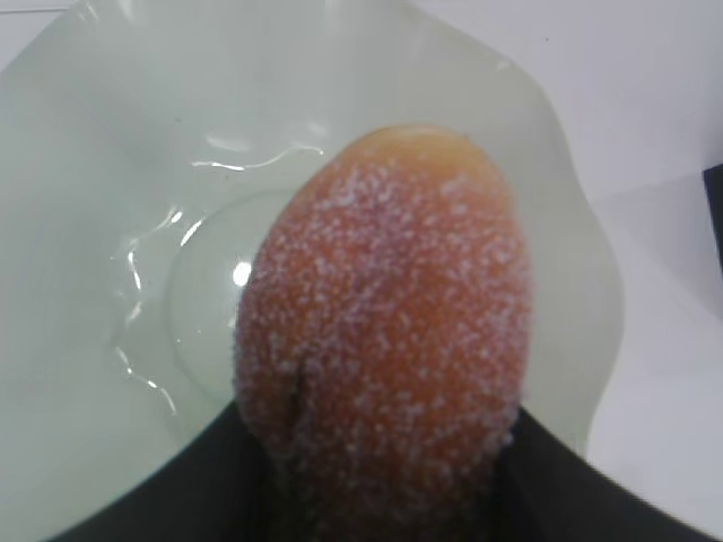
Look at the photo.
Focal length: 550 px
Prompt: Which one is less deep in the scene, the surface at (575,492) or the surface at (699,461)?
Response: the surface at (575,492)

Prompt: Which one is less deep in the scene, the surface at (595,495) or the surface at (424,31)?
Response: the surface at (595,495)

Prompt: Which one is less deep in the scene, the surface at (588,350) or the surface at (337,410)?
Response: the surface at (337,410)

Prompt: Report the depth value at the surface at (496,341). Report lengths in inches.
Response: about 3.1 in

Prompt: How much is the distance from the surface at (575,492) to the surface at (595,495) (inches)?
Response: about 0.1 in

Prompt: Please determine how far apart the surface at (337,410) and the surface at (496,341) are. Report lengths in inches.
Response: about 1.0 in

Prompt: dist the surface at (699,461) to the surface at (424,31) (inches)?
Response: about 7.7 in

